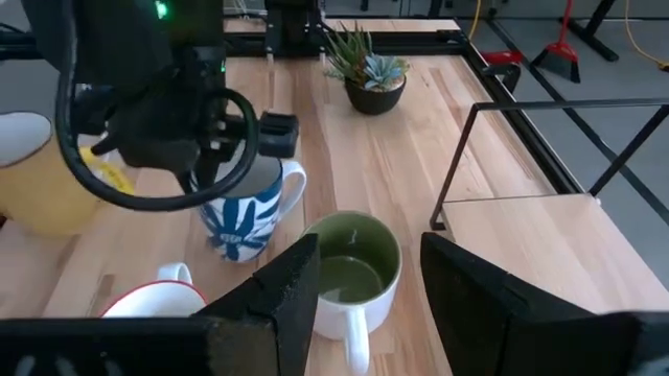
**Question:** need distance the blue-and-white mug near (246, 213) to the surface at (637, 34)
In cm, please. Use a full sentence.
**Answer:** The blue-and-white mug near (246, 213) and the surface at (637, 34) sit about 402.2 centimeters from each other.

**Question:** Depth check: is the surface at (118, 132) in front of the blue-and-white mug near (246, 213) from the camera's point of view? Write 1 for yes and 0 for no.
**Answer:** 1

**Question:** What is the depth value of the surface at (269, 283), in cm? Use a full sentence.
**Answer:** The z-distance from the camera to the surface at (269, 283) is 7.0 centimeters.

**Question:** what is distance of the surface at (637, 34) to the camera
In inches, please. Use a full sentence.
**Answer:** Relative to the camera, the surface at (637, 34) sits at a depth of 116.2 inches.

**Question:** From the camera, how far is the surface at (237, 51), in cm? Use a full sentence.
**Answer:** The depth of the surface at (237, 51) is 68.6 centimeters.

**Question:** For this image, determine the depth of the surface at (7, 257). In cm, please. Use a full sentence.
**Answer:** The surface at (7, 257) appears at a camera distance of 37.4 centimeters.

